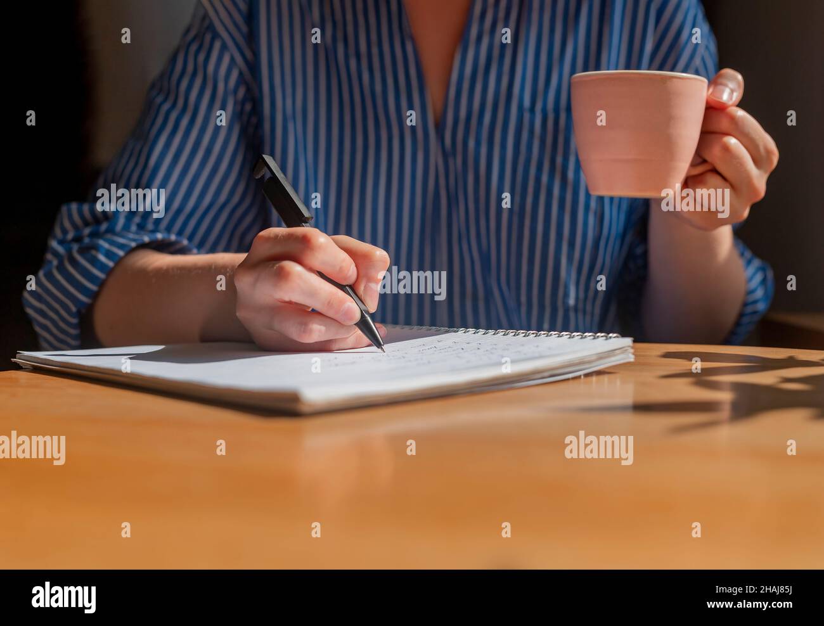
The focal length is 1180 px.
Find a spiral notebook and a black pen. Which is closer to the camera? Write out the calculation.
Spiral notebook: at (345, 370), depth ≈ 56.1 cm
Black pen: at (303, 218), depth ≈ 69.1 cm
Comparison: 56.1 < 69.1
Closer to the camera: spiral notebook
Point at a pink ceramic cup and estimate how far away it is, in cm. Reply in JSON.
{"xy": [637, 129], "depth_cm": 65.4}
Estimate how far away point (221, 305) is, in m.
0.71
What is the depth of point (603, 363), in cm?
61.2
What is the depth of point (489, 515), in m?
0.42
